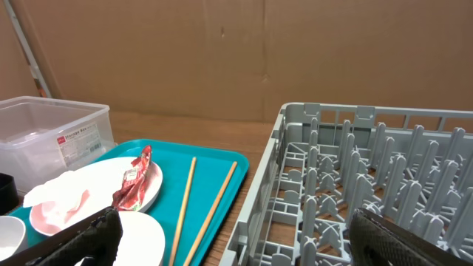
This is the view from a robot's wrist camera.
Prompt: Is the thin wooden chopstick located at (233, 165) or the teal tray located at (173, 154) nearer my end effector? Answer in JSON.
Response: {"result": "thin wooden chopstick"}

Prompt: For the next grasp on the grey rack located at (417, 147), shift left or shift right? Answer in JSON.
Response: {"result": "right"}

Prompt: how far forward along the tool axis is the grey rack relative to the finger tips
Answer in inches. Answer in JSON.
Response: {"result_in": 11.0}

